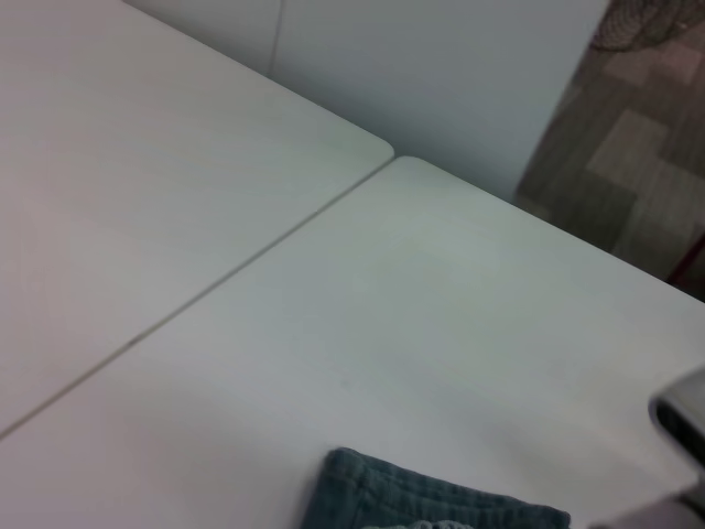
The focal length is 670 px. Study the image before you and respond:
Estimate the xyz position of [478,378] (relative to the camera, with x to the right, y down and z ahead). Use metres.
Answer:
(0.114, 0.095, 0.576)

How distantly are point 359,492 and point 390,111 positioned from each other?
58.7 cm

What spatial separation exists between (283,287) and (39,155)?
0.943 feet

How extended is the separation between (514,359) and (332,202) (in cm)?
26.2

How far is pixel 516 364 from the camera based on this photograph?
60.2cm

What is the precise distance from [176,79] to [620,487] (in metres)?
0.69

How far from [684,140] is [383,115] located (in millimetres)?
2347

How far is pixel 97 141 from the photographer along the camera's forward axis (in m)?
0.72

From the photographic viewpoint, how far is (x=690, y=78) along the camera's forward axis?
11.358 feet

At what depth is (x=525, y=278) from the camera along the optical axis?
0.70m

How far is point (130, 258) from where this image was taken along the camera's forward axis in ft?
1.94

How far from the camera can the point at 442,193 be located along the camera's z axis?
800mm

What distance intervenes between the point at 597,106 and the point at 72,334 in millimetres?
2790

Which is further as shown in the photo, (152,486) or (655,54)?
(655,54)

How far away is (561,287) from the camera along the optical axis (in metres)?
0.71

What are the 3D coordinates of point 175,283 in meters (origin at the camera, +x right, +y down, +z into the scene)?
(-0.146, 0.014, 0.579)

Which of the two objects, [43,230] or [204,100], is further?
[204,100]

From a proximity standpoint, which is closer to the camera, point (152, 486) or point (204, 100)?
point (152, 486)

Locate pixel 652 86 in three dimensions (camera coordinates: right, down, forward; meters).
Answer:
(1.466, -0.866, 3.234)

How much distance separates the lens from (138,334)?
0.53m

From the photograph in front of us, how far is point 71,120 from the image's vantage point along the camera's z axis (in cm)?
73.5

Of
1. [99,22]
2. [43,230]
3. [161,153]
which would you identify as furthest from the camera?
[99,22]

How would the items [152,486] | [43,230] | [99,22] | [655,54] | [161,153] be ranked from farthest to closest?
[655,54]
[99,22]
[161,153]
[43,230]
[152,486]
